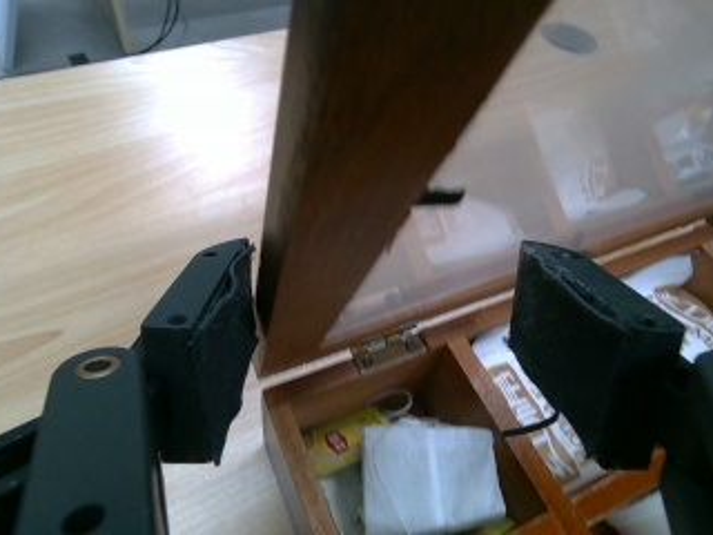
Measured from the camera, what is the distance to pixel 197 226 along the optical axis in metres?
0.242

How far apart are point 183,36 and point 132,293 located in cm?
152.0

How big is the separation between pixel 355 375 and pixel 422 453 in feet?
0.100

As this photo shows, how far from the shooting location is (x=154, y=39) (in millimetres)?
1445

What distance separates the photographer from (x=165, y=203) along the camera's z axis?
0.247 meters

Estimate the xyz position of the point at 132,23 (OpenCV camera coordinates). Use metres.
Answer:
(-0.703, -0.766, 1.480)

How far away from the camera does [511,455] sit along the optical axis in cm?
14.4

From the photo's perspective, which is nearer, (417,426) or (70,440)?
(70,440)

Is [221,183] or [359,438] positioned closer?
[359,438]

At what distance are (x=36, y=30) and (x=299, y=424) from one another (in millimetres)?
1786

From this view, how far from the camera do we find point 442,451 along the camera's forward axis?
14.4 centimetres

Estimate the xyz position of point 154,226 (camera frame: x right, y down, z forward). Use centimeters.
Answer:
(-10.1, -2.1, 23.7)

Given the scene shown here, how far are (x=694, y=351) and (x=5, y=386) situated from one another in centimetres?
26.2

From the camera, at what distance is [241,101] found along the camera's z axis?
1.006ft

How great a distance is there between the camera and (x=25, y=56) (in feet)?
4.445

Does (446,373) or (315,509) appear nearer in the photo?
(315,509)

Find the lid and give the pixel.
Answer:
(364,168)

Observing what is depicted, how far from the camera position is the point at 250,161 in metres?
0.274
